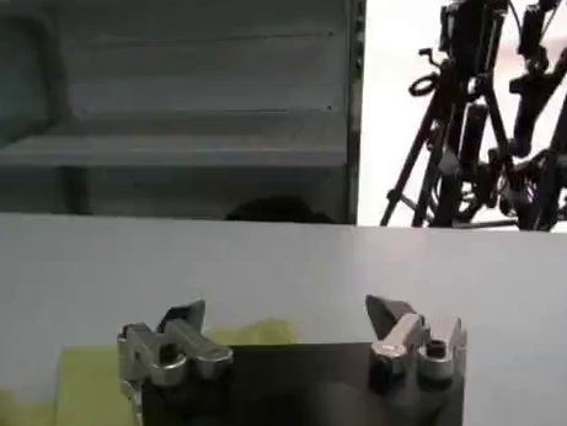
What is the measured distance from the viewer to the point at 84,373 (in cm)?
24.6

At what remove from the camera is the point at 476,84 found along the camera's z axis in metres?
0.806

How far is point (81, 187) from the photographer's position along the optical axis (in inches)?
53.97

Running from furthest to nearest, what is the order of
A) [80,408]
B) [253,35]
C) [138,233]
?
1. [253,35]
2. [138,233]
3. [80,408]

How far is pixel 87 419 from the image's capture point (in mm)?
216

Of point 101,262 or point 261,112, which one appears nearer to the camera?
point 101,262

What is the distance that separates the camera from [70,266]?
363 millimetres

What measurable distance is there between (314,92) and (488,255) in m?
0.913

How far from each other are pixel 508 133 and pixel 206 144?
72.4 cm

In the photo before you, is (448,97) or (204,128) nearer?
(448,97)

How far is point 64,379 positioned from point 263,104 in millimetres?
1060

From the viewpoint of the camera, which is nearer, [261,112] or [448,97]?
[448,97]

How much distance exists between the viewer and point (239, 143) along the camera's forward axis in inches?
37.56

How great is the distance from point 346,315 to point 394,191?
3.326ft

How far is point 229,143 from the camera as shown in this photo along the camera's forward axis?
37.78 inches

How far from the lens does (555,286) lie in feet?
1.019

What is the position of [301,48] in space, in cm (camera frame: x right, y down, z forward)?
(5.0, -45.4, 113.8)

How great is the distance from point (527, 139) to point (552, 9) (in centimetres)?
26.5

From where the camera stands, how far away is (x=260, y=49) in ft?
3.785

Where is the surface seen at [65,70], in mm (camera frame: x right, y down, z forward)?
(-679, -441, 1261)

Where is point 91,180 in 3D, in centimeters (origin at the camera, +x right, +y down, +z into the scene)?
(-64.8, -11.0, 136.2)

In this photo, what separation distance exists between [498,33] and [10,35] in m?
1.200

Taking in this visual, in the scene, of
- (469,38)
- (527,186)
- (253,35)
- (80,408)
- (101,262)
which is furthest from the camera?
(253,35)
